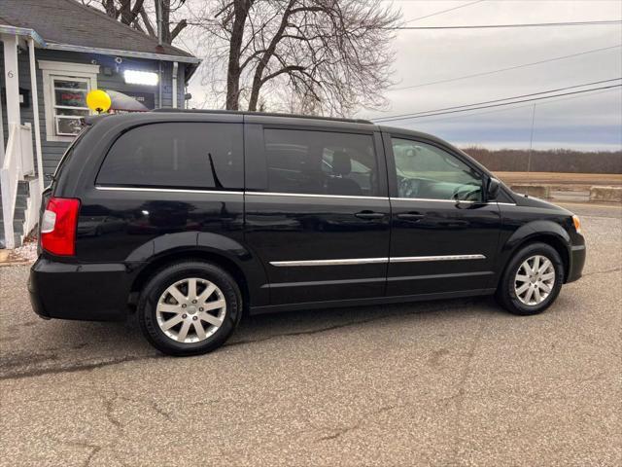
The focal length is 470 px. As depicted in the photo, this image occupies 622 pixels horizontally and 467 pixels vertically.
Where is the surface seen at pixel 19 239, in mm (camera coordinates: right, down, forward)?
(-4342, 94, 6945)

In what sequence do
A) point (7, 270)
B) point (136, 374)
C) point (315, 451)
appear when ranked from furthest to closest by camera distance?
point (7, 270) > point (136, 374) > point (315, 451)

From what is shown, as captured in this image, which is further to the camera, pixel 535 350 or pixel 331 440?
pixel 535 350

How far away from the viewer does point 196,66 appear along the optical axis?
38.4 ft

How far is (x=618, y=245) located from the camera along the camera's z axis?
834 centimetres

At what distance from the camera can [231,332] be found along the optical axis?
3.57 m

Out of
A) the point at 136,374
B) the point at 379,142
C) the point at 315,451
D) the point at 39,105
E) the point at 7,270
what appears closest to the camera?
the point at 315,451

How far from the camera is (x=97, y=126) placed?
10.9ft

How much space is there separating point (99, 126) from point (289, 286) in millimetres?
1806

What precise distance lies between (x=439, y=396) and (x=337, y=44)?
16975mm

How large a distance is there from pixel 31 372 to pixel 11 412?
526 mm

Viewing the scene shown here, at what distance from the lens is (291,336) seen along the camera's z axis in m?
3.92

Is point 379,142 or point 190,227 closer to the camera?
point 190,227

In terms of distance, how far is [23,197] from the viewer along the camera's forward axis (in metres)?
7.64

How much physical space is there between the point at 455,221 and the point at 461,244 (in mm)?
223

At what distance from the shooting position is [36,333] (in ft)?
12.7

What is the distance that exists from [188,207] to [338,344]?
1.59 m

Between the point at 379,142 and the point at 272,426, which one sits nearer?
the point at 272,426

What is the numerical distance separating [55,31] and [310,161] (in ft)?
30.8

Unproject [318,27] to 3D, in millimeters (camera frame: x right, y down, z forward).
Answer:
(284, -8016, 18156)

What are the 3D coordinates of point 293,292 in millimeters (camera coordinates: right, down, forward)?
(-142, 466, 3689)

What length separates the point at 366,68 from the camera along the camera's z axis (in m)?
18.0

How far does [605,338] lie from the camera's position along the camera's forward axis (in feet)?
13.1
